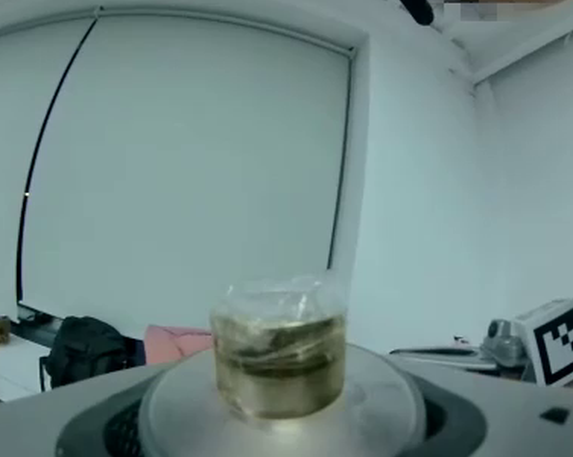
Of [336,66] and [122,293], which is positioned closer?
[122,293]

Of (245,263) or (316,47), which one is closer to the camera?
(245,263)

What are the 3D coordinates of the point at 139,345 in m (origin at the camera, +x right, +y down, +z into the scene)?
(-0.766, 0.603, 0.974)

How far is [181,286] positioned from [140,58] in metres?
1.366

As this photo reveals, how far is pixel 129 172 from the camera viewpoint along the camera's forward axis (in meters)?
1.021

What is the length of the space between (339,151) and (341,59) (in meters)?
0.719

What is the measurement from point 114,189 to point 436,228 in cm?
174.1

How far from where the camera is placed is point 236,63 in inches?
47.18

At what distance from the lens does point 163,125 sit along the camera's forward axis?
107.6 centimetres

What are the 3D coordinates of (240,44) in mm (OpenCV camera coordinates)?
(-274, -1157, 1215)

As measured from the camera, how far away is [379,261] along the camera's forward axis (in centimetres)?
104.8

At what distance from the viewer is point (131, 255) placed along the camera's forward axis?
99.7 centimetres

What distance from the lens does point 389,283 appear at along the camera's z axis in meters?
1.054

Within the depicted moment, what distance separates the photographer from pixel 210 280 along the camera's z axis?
3.539ft

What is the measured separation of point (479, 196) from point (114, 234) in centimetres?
221.8

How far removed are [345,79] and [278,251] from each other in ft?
3.977

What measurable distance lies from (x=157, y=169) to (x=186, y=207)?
0.254 m

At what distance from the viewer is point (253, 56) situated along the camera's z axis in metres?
1.227

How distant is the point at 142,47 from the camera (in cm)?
106.6

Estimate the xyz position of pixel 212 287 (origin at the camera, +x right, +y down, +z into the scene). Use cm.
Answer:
(-36.9, 29.3, 107.7)

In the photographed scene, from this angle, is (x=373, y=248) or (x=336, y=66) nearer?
(x=373, y=248)
